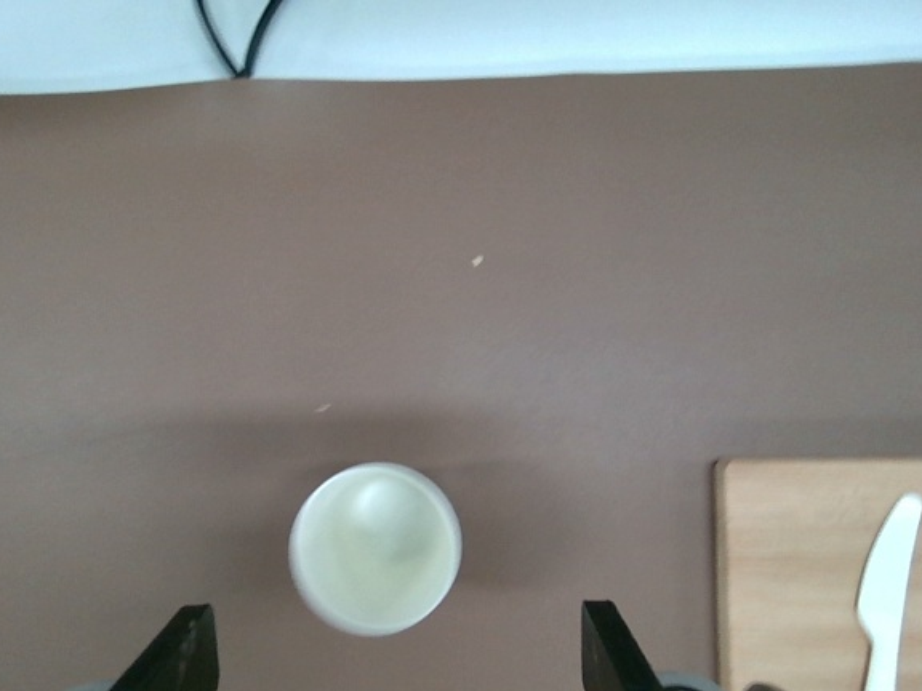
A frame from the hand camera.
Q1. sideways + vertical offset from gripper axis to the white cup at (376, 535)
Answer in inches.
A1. Move 0.9 in left and 2.0 in down.

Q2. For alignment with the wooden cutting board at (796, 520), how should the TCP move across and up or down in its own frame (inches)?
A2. Shift 8.2 in right and 1.3 in down.

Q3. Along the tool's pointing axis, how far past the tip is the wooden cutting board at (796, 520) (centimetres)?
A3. 16.9 cm along the approach axis.

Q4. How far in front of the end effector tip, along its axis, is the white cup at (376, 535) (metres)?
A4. 0.193 m more.

